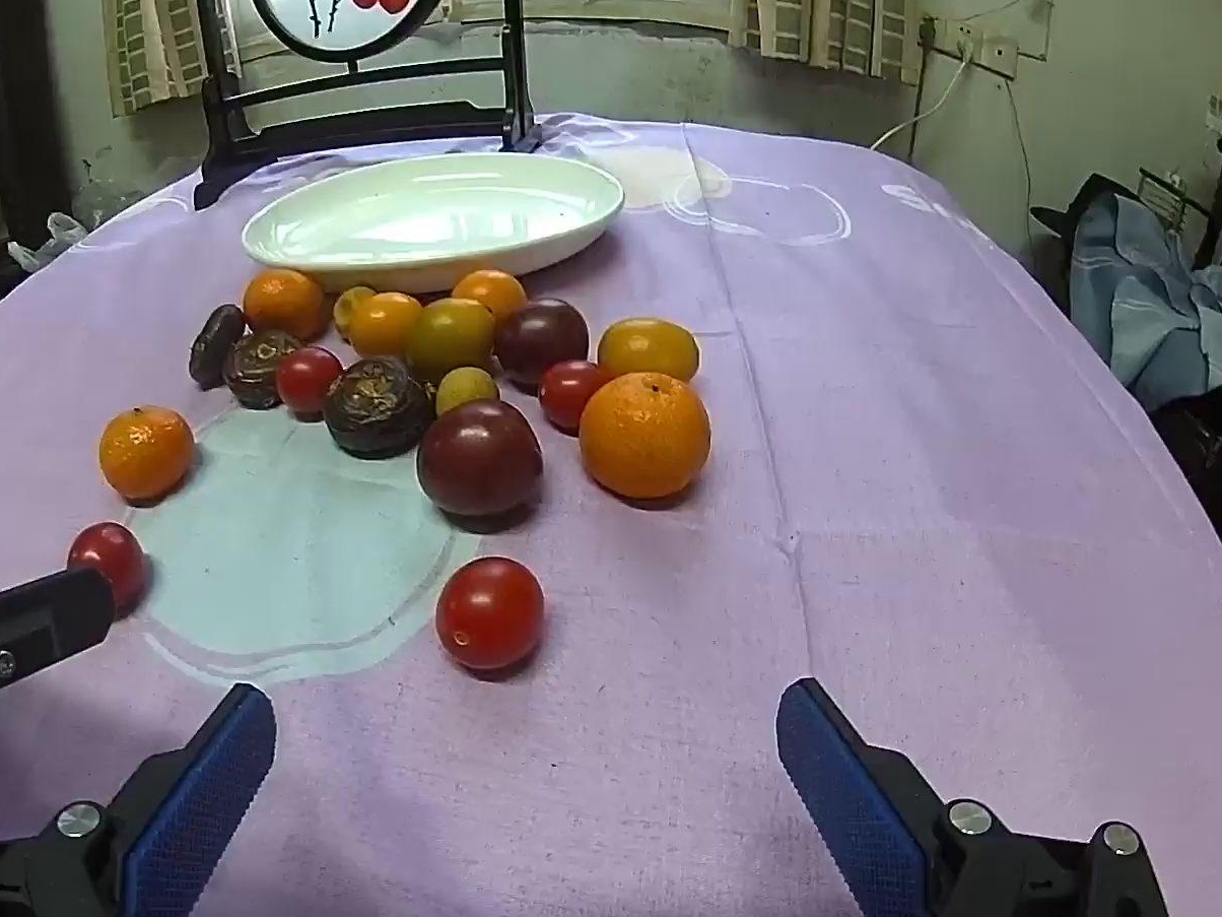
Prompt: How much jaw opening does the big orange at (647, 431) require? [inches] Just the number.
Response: 1.7

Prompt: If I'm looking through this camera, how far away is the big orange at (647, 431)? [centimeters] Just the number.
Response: 19.8

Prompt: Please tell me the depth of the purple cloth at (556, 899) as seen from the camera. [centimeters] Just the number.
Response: 12.5

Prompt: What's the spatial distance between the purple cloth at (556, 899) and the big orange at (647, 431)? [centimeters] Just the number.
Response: 14.0

